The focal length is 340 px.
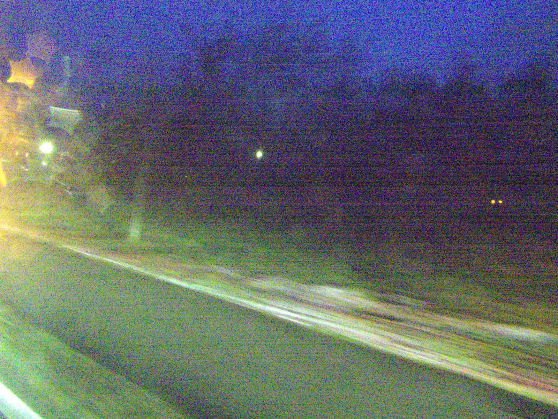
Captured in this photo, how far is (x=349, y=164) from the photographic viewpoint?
1466 centimetres

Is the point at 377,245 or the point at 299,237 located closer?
the point at 377,245

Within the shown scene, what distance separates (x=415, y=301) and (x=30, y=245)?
347 inches

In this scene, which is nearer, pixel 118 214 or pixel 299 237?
pixel 299 237

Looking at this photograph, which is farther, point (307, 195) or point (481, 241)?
point (307, 195)

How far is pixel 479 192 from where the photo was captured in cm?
1154

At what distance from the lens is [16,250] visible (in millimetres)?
7216

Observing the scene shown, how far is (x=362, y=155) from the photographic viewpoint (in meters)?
16.7

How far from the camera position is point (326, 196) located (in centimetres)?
1338

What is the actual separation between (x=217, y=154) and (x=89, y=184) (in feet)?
25.8

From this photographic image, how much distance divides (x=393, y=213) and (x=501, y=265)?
3.50 meters

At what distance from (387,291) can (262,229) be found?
17.1 ft

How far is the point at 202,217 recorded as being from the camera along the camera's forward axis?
13.4 m

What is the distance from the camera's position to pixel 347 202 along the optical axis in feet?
41.2

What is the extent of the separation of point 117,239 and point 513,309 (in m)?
11.5

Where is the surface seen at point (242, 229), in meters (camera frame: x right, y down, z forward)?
(-1.29, 0.68, 12.36)

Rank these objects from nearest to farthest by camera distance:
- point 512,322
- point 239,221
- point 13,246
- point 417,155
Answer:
point 512,322, point 13,246, point 239,221, point 417,155

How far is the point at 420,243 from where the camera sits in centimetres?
990

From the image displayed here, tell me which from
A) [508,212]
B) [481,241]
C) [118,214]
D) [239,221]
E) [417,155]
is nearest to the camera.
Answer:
[481,241]

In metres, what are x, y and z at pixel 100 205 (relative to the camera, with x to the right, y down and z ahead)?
(-8.43, -0.16, 16.46)

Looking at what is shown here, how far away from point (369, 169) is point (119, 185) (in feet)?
40.2

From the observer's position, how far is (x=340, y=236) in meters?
10.9

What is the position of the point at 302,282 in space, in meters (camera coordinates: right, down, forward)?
(0.59, 1.74, 8.49)
